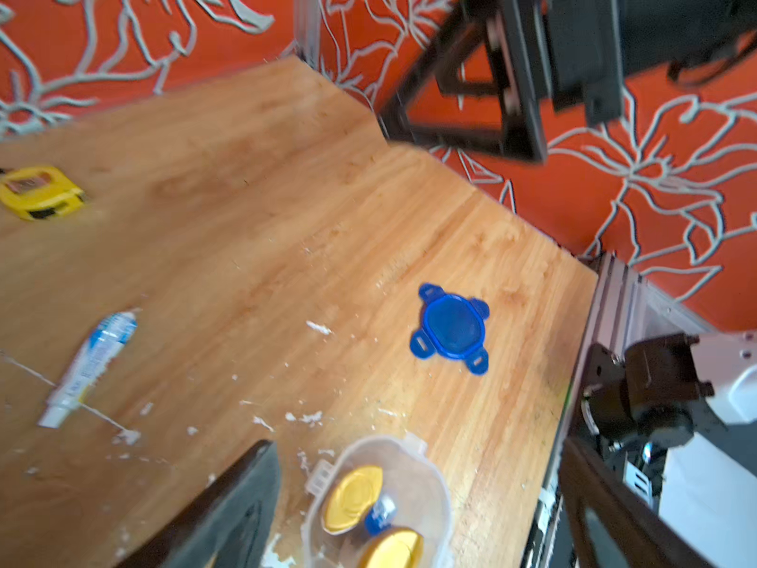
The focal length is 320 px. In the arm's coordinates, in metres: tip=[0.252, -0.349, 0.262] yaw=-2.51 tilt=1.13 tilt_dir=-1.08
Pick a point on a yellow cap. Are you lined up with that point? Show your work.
Yellow cap: pixel (355, 493)
Spot straight below the gripper: (361, 492)
Offset right in the picture ≈ -0.003 m
Offset up in the picture ≈ -0.001 m
Picture right, in the arm's axes = (cos(yaw), sin(yaw)) = (cos(-2.51), sin(-2.51)) = (-0.807, -0.590)
Picture up, in the arm's axes = (-sin(yaw), cos(yaw)) = (0.590, -0.807)
Move = offset right * picture right + offset up * picture up = -0.003 * (-0.807, -0.590) + (-0.001) * (0.590, -0.807) = (0.002, 0.003) m
Goal = tip + move = (0.252, -0.349) + (0.002, 0.003) = (0.254, -0.346) m
Distance to move = sqrt(0.002^2 + 0.003^2) = 0.004 m
Lined up (within 0.02 m)? 0.004 < 0.02, so yes
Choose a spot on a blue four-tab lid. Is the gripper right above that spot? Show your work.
Blue four-tab lid: pixel (453, 332)
Spot straight below the gripper: (361, 492)
Offset right in the picture ≈ 0.115 m
Offset up in the picture ≈ 0.170 m
Picture right, in the arm's axes = (cos(yaw), sin(yaw)) = (cos(-2.51), sin(-2.51)) = (-0.807, -0.590)
Picture up, in the arm's axes = (-sin(yaw), cos(yaw)) = (0.590, -0.807)
Move = offset right * picture right + offset up * picture up = 0.115 * (-0.807, -0.590) + 0.170 * (0.590, -0.807) = (0.007, -0.205) m
Goal = tip + move = (0.252, -0.349) + (0.007, -0.205) = (0.259, -0.554) m
Distance to move = sqrt(0.007^2 + (-0.205)^2) = 0.205 m
Lined up (within 0.02 m)? 0.205 >= 0.02, so no
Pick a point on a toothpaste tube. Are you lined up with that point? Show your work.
Toothpaste tube: pixel (109, 338)
Spot straight below the gripper: (361, 492)
Offset right in the picture ≈ -0.223 m
Offset up in the picture ≈ 0.112 m
Picture right, in the arm's axes = (cos(yaw), sin(yaw)) = (cos(-2.51), sin(-2.51)) = (-0.807, -0.590)
Picture up, in the arm's axes = (-sin(yaw), cos(yaw)) = (0.590, -0.807)
Move = offset right * picture right + offset up * picture up = -0.223 * (-0.807, -0.590) + 0.112 * (0.590, -0.807) = (0.246, 0.041) m
Goal = tip + move = (0.252, -0.349) + (0.246, 0.041) = (0.498, -0.308) m
Distance to move = sqrt(0.246^2 + 0.041^2) = 0.249 m
Lined up (within 0.02 m)? 0.249 >= 0.02, so no
